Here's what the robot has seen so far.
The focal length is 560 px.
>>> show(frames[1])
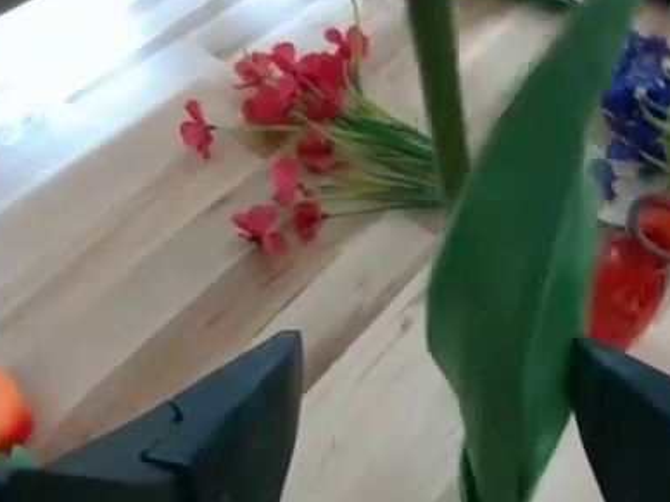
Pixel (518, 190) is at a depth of 9 cm.
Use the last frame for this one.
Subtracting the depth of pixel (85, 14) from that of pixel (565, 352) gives -36 cm.
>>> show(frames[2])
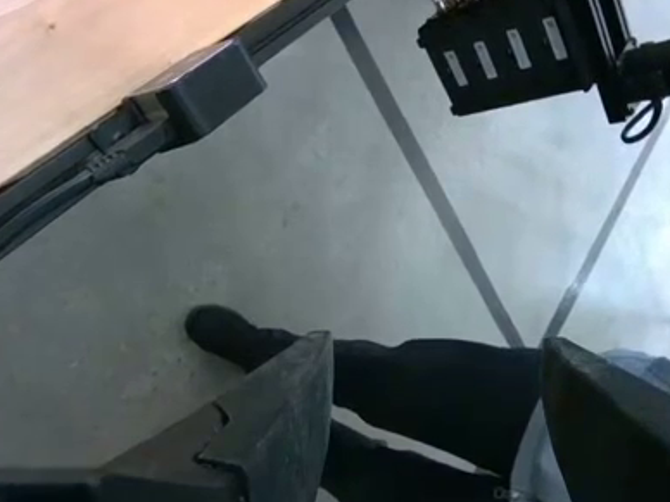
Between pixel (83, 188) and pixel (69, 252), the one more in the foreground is pixel (83, 188).
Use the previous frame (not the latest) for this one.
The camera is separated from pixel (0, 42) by 45 cm.
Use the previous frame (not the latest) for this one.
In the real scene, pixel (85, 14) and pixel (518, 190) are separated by 47 cm, point to point.
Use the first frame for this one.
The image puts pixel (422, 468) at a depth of 29 cm.
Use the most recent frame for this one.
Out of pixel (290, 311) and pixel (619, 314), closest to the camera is pixel (290, 311).
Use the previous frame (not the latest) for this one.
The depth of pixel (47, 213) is 37 cm.
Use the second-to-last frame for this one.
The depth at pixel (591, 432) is 9 cm.
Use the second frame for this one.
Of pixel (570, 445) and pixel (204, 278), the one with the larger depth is pixel (204, 278).
